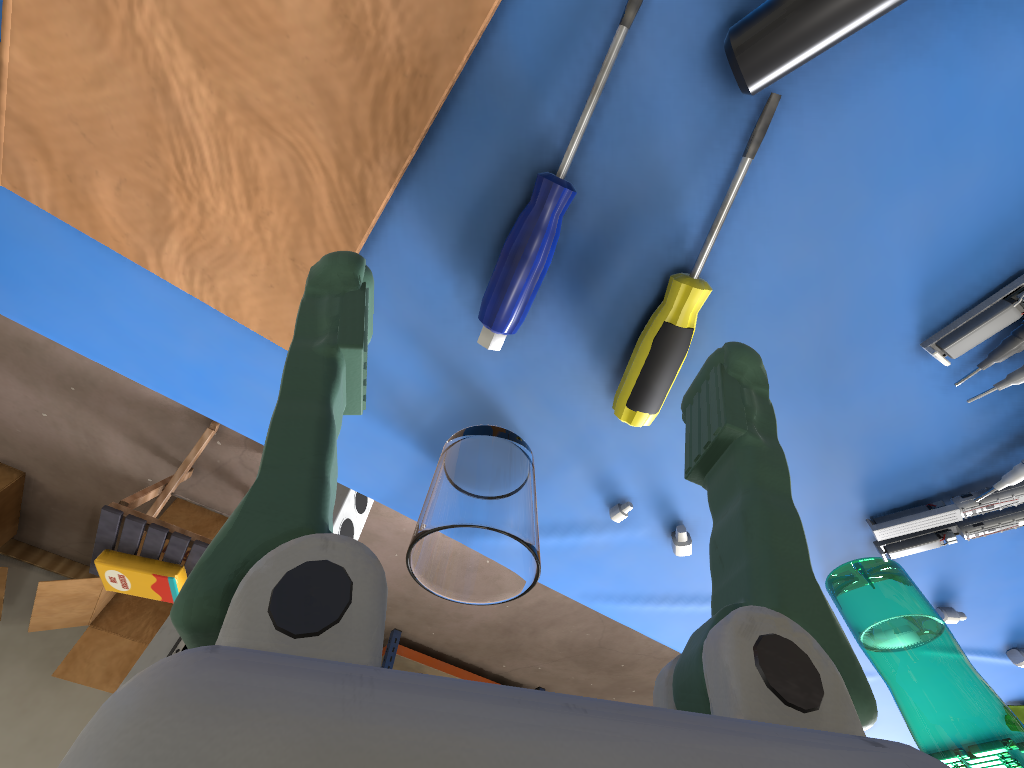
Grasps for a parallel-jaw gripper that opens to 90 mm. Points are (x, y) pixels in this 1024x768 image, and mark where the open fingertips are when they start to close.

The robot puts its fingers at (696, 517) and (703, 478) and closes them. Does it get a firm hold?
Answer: No

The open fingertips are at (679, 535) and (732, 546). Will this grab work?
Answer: No

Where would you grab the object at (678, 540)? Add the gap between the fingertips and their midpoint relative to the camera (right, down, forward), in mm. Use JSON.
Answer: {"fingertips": [[658, 534], [702, 532]], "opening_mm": 36, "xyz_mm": [142, 126, 364]}

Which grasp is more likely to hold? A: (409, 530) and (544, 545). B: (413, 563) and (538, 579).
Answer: A

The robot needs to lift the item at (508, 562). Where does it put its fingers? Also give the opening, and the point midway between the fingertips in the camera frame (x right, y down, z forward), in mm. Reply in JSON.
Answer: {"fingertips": [[408, 517], [547, 534]], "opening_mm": 90, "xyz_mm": [-22, 92, 278]}

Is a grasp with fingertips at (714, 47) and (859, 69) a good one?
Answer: No

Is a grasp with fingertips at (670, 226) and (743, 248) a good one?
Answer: No

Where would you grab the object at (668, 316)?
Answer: [[650, 270], [720, 289]]

